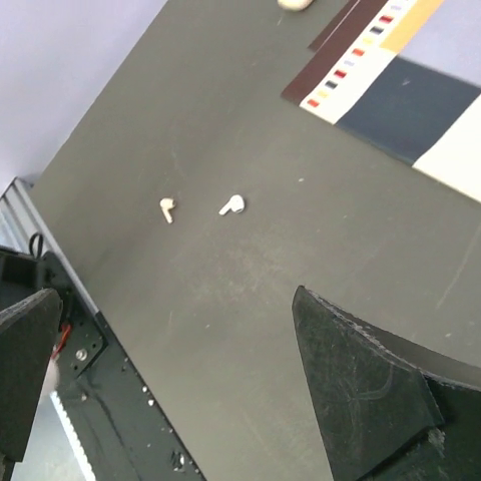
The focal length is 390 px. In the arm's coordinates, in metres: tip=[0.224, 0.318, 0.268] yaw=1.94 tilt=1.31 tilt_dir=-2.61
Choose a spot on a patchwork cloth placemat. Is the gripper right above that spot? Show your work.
Patchwork cloth placemat: pixel (399, 74)
Spot straight below the gripper: (331, 358)
Offset right in the image: about 0.106 m
Offset up in the image: about 0.263 m
Image right, in the arm's axes = (cos(yaw), sin(yaw)) = (cos(1.94), sin(1.94)) = (-0.361, 0.933)
Image up, in the arm's axes = (-sin(yaw), cos(yaw)) = (-0.933, -0.361)
Move = offset right * image right + offset up * image up = 0.106 * (-0.361, 0.933) + 0.263 * (-0.933, -0.361) = (-0.284, 0.004) m
New position = tip + move = (0.224, 0.318) + (-0.284, 0.004) = (-0.060, 0.322) m
Length of the move = sqrt((-0.284)^2 + 0.004^2) = 0.284 m
Lined up (within 0.02 m)? 0.284 >= 0.02, so no
